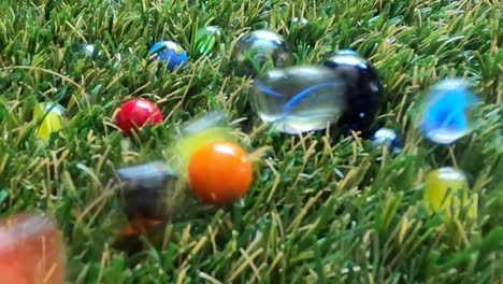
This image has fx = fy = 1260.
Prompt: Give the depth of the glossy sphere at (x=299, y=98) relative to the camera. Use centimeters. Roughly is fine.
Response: 37 centimeters

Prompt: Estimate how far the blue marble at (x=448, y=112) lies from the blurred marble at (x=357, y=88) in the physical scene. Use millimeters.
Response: 28 millimeters

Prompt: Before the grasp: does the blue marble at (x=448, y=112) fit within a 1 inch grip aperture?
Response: Yes

